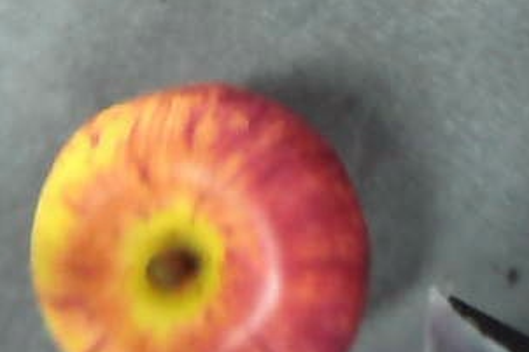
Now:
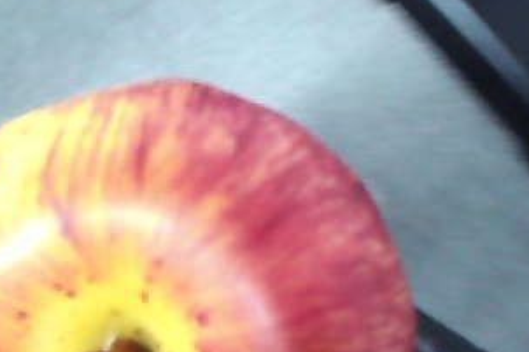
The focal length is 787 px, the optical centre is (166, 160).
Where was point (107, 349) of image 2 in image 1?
moved
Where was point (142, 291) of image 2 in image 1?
moved
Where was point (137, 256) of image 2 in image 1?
moved
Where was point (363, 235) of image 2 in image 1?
moved
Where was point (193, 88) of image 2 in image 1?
moved
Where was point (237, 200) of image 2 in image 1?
moved
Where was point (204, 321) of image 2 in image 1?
moved
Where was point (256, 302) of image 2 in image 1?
moved
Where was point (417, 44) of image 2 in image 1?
out of view
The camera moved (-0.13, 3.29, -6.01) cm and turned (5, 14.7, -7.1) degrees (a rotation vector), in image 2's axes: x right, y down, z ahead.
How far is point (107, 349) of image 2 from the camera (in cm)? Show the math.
Match in image 1: it moved, so can't triangulate
Depth by eye ≈ 9.0 cm
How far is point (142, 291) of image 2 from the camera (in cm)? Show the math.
Match in image 1: it moved, so can't triangulate
Depth by eye ≈ 8.8 cm
